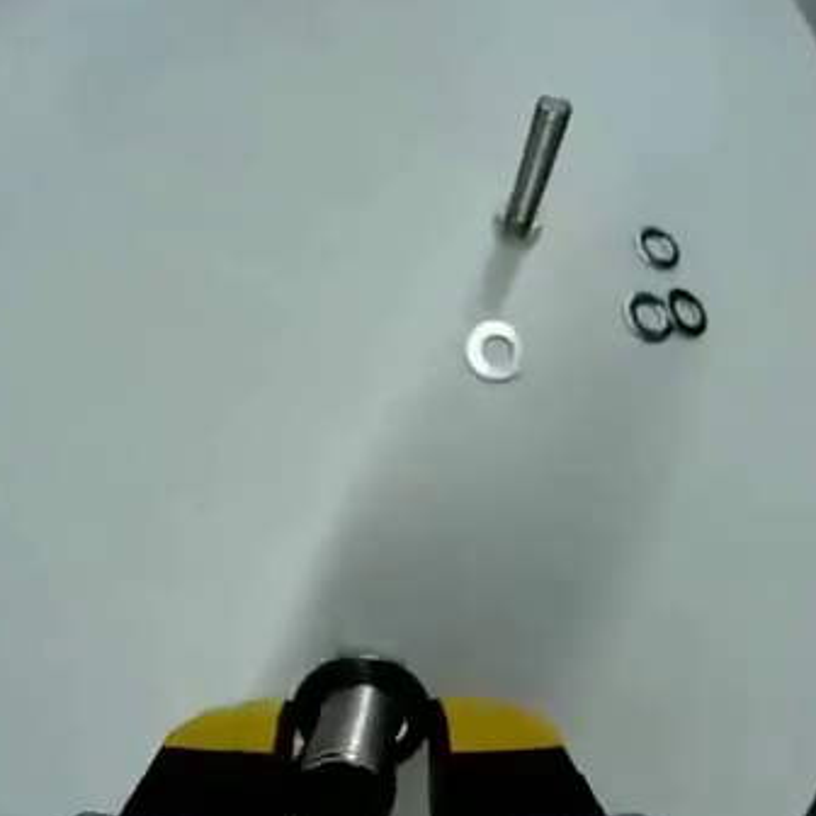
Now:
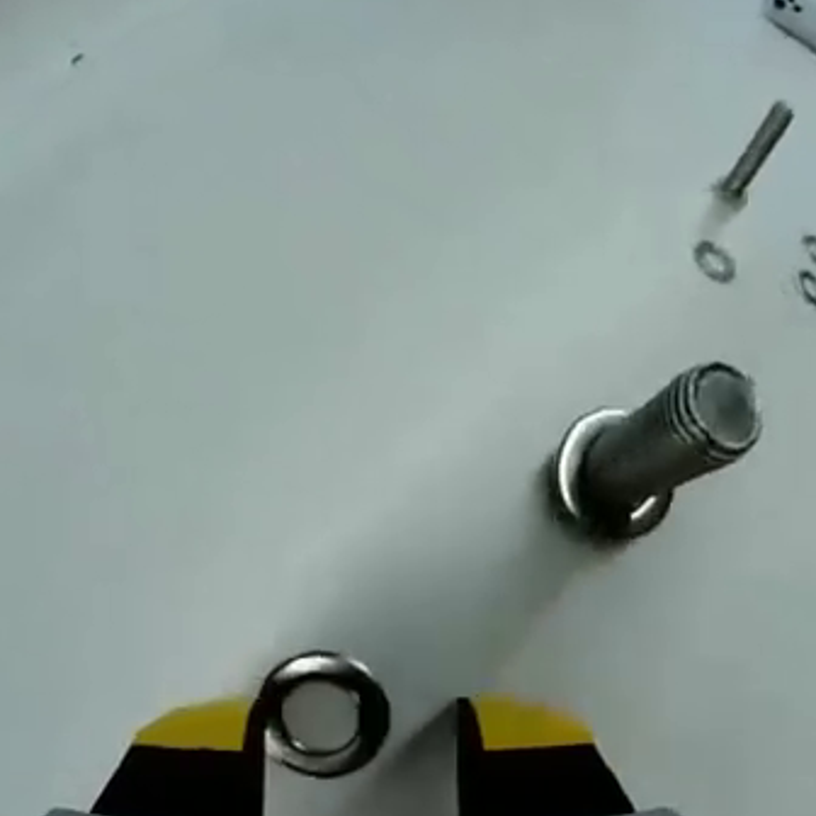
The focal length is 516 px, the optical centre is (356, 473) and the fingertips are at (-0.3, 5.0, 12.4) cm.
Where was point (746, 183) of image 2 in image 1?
[534, 207]
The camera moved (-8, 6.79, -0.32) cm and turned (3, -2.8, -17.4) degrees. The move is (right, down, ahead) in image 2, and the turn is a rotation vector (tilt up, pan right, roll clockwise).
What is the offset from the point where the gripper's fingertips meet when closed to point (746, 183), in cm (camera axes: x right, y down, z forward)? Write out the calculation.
In image 1: (534, 207)
Lens distortion: too large to triangulate
Estimated depth ~ 15.0 cm
Right of the camera ~ 17.2 cm
Down from the camera ~ -12.8 cm
From the fingertips = (right, down, depth) - fingertips = (17.2, -12.8, 15.0) - (-0.3, 5.0, 12.4) = (17.5, -17.8, 2.6) cm
Between the fingers? no
